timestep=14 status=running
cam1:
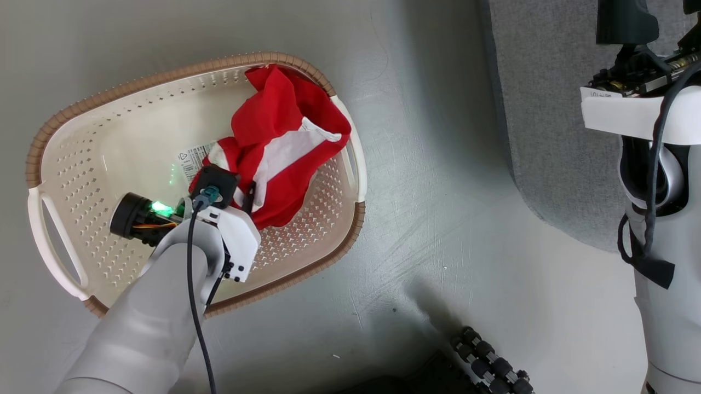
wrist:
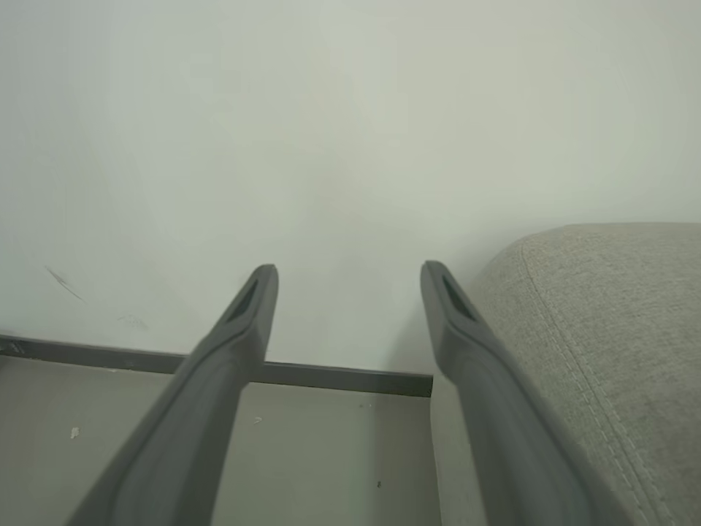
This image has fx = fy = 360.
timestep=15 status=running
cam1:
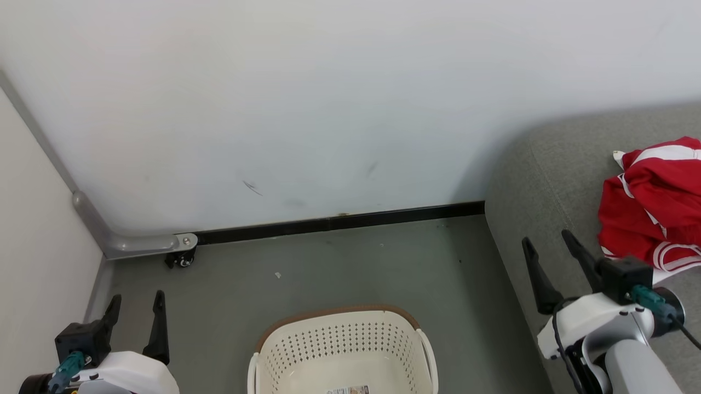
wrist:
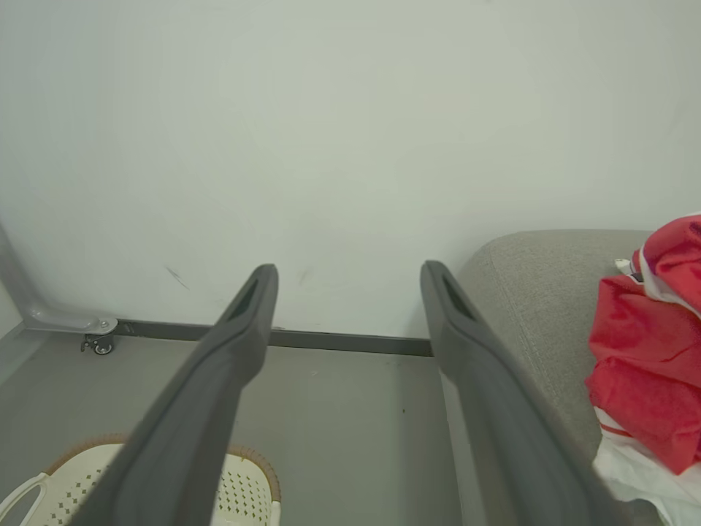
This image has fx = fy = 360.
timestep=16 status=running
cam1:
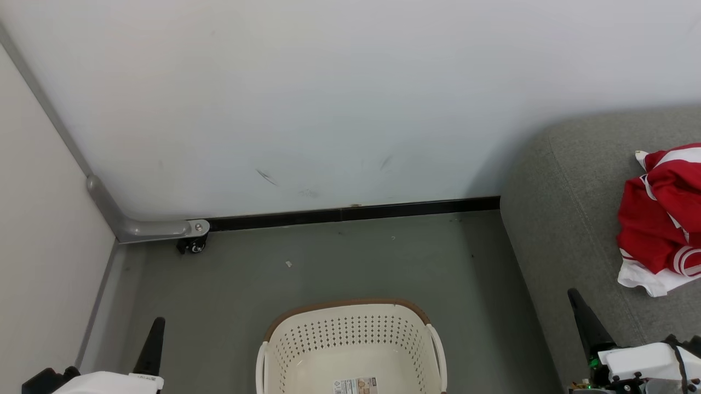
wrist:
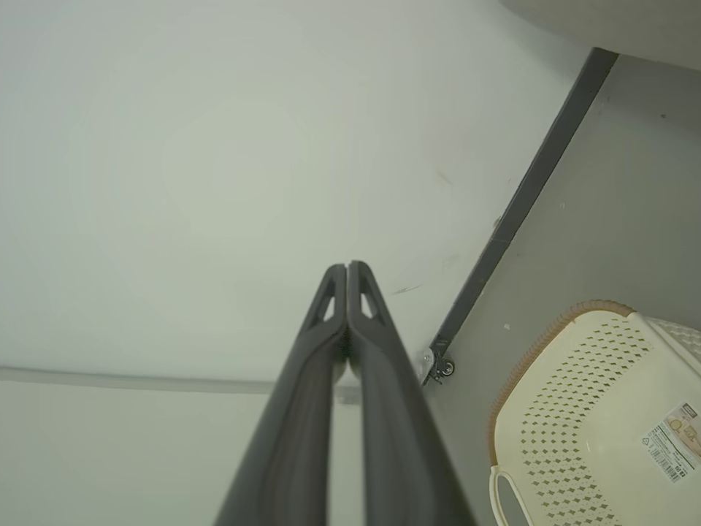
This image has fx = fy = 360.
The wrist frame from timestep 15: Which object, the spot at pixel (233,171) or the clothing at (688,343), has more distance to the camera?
spot at pixel (233,171)
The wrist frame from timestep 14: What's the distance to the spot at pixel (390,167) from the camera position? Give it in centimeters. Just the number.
35.2
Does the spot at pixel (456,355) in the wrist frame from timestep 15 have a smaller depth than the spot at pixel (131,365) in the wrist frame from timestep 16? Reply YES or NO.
YES
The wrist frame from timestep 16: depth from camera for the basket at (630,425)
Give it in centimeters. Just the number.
46.3
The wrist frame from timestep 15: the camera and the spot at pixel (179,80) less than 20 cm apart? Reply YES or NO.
NO
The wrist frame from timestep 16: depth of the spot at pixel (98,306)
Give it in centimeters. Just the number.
69.1
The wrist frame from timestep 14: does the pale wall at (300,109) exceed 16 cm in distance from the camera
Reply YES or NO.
YES
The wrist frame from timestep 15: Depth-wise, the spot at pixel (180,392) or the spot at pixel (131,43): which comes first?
spot at pixel (180,392)
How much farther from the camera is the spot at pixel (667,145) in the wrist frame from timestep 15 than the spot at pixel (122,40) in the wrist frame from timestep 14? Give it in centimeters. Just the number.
17.6
